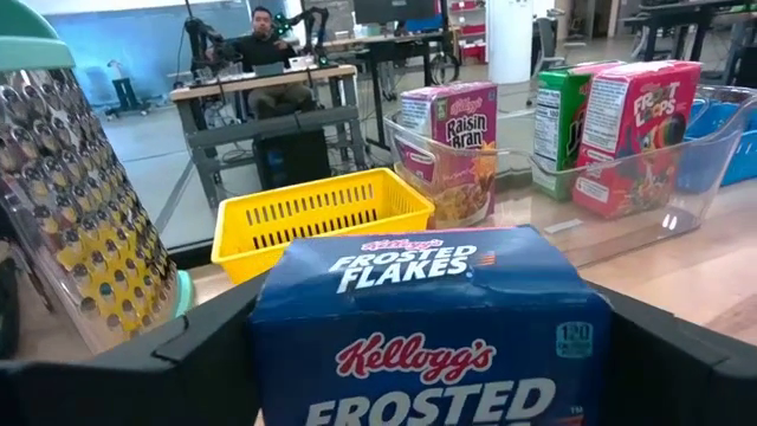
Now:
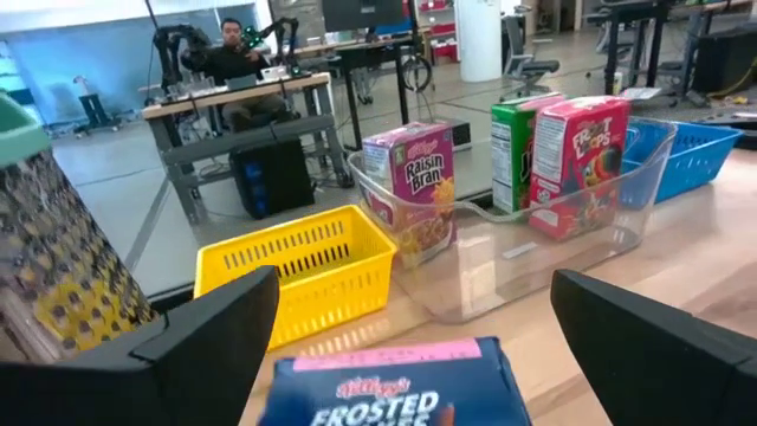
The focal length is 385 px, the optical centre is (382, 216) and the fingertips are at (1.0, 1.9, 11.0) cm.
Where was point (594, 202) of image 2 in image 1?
[649, 178]
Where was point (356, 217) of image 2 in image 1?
[388, 180]
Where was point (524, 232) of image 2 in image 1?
[568, 209]
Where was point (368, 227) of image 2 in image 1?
[401, 189]
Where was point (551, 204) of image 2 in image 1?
[604, 167]
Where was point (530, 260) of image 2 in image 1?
[575, 236]
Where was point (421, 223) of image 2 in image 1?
[459, 188]
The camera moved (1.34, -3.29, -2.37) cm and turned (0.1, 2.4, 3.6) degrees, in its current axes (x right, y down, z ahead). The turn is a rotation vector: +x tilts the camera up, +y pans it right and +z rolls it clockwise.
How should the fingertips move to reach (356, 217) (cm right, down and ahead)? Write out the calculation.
In image 1: (388, 180)
Lens distortion: small
With the camera's turn undone = (388, 180) rotated by (-0.1, -2.4, -3.6) degrees = (370, 181)
Shift in y = 181 − 217 = -36 px
Pixels from centre = 181 − 216 = -35 px
Depth = (focal length × move down − pixels from centre × move ahead) ÷ shift = (385 × (-3.29) − (-35) × (-2.37)) ÷ (-36) = (-1266.65 − 82.95) ÷ (-36) = -1349.6 ÷ (-36) = 37.5 cm
Right of the camera = (x − centre x) × depth ÷ focal length = (356 − 382) × 37.5 ÷ 385 = -2.5 cm
Down from the camera = (y − centre y) × depth ÷ focal length = (217 − 216) × 37.5 ÷ 385 = 0.1 cm
Offset = (right, down, depth) − fingertips = (-2.5, 0.1, 37.5) − (1.0, 1.9, 11.0) = (-3.5, -1.8, 26.5) cm
Would closing now pinch that exact spot? no
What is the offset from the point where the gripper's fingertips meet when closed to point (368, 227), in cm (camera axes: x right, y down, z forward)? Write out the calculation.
In image 1: (401, 189)
Lens distortion: small
With the camera's turn undone = (401, 189) rotated by (-0.1, -2.4, -3.6) degrees = (383, 189)
Shift in y = 189 − 227 = -38 px
Pixels from centre = 189 − 216 = -27 px
Depth = (focal length × move down − pixels from centre × move ahead) ÷ shift = (385 × (-3.29) − (-27) × (-2.37)) ÷ (-38) = (-1266.65 − 63.99) ÷ (-38) = -1330.64 ÷ (-38) = 35.0 cm
Right of the camera = (x − centre x) × depth ÷ focal length = (368 − 382) × 35.0 ÷ 385 = -1.3 cm
Down from the camera = (y − centre y) × depth ÷ focal length = (227 − 216) × 35.0 ÷ 385 = 1.0 cm
Offset = (right, down, depth) − fingertips = (-1.3, 1.0, 35.0) − (1.0, 1.9, 11.0) = (-2.3, -0.9, 24.0) cm
Would closing now pinch that exact spot? no
